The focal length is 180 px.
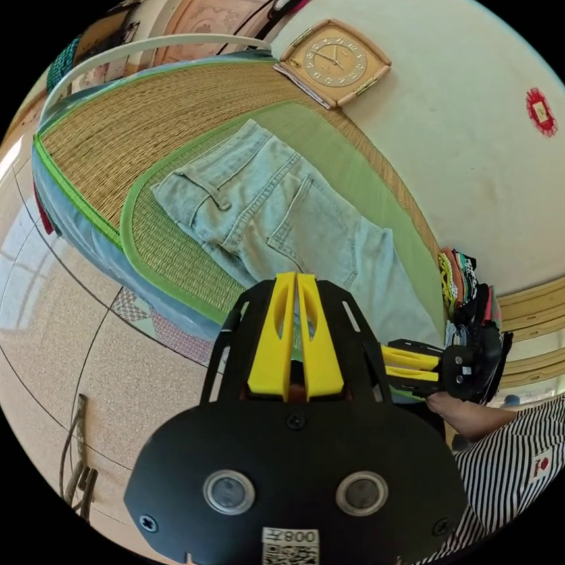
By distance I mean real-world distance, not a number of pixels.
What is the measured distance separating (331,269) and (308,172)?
0.18 meters

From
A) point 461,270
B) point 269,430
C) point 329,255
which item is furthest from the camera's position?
point 461,270

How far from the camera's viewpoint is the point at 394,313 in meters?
0.41

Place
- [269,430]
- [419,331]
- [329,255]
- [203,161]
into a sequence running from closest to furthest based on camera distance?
1. [269,430]
2. [203,161]
3. [329,255]
4. [419,331]

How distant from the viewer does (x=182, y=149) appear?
230 millimetres

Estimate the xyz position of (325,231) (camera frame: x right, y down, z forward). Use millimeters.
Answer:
(78, -94, 327)

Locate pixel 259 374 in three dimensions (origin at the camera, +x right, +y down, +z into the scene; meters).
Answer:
(-0.009, 0.035, 0.066)

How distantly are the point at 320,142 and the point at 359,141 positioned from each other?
357 millimetres

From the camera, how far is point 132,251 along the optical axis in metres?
0.17

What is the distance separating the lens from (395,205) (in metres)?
0.67

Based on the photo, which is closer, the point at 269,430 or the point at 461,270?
the point at 269,430

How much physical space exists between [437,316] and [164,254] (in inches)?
42.19

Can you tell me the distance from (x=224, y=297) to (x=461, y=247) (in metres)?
1.54

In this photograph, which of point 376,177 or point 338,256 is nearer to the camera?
point 338,256

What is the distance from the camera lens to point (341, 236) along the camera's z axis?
35.7cm

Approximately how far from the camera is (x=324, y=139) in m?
0.49

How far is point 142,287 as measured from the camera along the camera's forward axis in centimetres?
19.5

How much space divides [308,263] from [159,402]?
81.3cm

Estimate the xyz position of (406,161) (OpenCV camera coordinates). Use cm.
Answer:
(66.0, -66.1, 73.6)

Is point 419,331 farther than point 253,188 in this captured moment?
Yes

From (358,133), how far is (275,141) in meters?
0.72

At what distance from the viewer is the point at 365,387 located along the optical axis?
0.06 metres

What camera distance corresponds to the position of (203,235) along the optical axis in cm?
20.2
